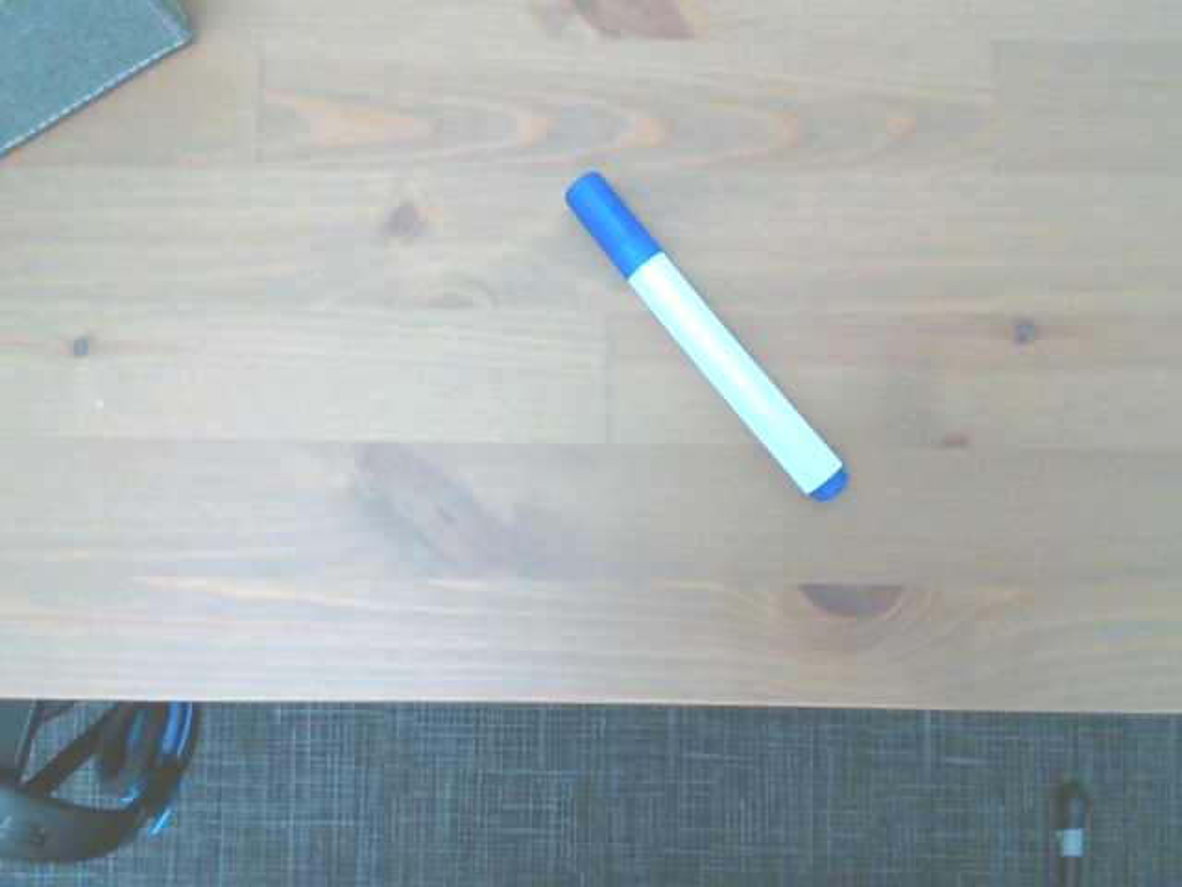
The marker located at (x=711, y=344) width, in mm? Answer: About 15mm.
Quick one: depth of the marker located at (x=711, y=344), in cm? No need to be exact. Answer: About 36cm.
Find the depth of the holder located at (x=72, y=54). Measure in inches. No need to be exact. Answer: About 14in.
